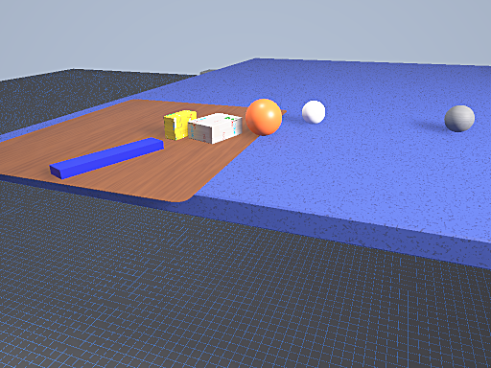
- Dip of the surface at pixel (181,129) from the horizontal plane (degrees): 90
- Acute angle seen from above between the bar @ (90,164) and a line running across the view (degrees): 49
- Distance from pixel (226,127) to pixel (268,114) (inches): 3
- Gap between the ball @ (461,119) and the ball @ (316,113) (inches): 7
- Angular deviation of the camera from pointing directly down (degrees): 66
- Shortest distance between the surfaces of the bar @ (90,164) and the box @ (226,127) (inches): 2
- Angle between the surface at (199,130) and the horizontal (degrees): 90
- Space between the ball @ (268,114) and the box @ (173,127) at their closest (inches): 3
